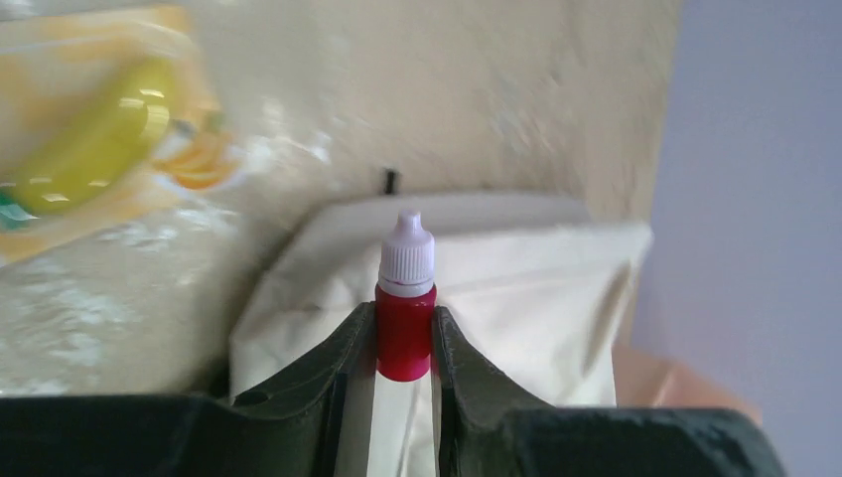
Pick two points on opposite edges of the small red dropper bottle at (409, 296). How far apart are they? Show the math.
True size ≈ 1.7 cm
Edges: (375, 296), (435, 296)
Apparent size = 435 − 375 = 60 px
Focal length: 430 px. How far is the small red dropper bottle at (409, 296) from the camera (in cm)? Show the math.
Depth = focal length × true size ÷ apparent size = 430 × 1.7 ÷ 60 = 12.2 cm
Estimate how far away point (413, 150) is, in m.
0.277
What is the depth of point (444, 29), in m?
0.264
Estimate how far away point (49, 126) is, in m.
0.153
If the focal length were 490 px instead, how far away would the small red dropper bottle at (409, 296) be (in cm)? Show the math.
Depth = focal length × true size ÷ apparent size = 490 × 1.7 ÷ 60 = 13.9 cm
